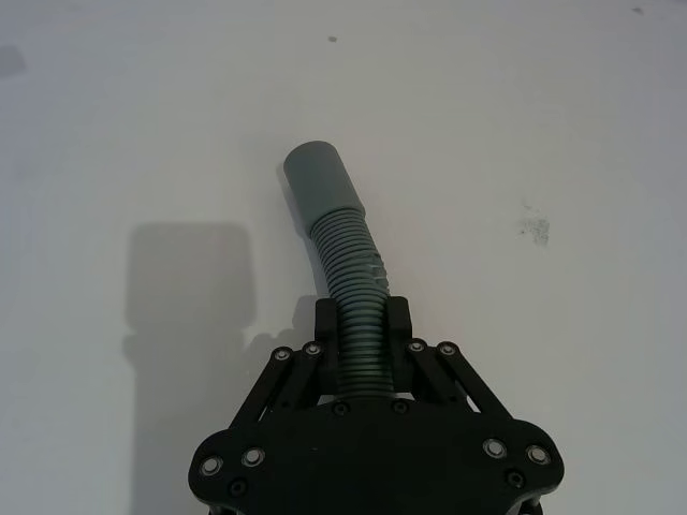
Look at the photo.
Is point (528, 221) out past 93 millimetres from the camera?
Yes
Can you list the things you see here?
A grey-green ribbed hose, a black two-fingered gripper and a pale, marked surface with shadows on it.
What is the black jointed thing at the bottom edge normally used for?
Gripping and holding objects
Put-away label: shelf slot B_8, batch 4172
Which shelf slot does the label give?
B_8
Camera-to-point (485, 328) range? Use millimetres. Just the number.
153
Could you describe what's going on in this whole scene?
A black gripper reaches in from the bottom with its two fingers on either side of a grey-green ribbed hose with a smooth end. Behind it is a plain pale surface with a few dark smudges, and a soft shadow falls to the left.
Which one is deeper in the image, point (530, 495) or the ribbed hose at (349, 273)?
ribbed hose at (349, 273)
